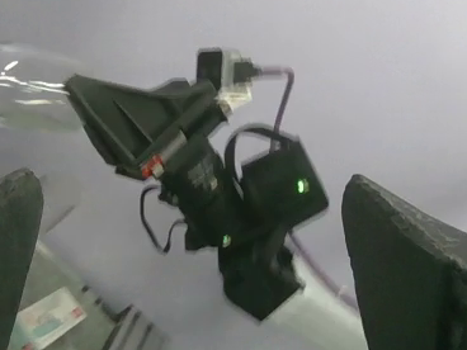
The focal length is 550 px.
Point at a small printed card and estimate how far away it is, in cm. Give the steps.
Location: (50, 322)
Edges: (32, 306), (57, 339)
Span in the image = √((57 − 32)² + (339 − 306)²) = 41 px
True span ≈ 5.4 cm
Depth = focal length × true span ÷ span in the image = 550 × 5.4 ÷ 41 = 72.4 cm
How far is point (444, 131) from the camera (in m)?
0.779
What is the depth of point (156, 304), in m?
0.913
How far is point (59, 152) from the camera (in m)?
0.870
